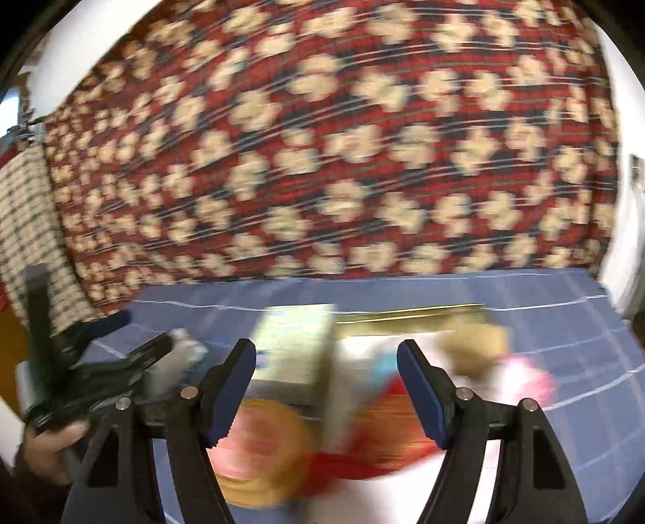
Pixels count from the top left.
[request] Is it the case that the surface at column 234, row 471 lies farther from the camera than the surface at column 440, row 353?
[reply] no
[request] How far is the surface at column 171, row 312 from me, looking through this camera in centimetres? Digits only.
[reply] 47.3
[request] How far does the surface at column 155, row 223 lie from the point of view of this shot in centimetres? Digits only.
[reply] 46.6
[request] Distance of the surface at column 325, row 221 from the lens in centimetres? Digits only.
[reply] 41.8
[request] How far off is the surface at column 234, row 471 from the surface at column 155, row 223 in centimetres? Digits only.
[reply] 53.4
[request] Give the depth of the surface at column 165, row 192 relative to the camera. Use centimetres. Digits only.
[reply] 41.5
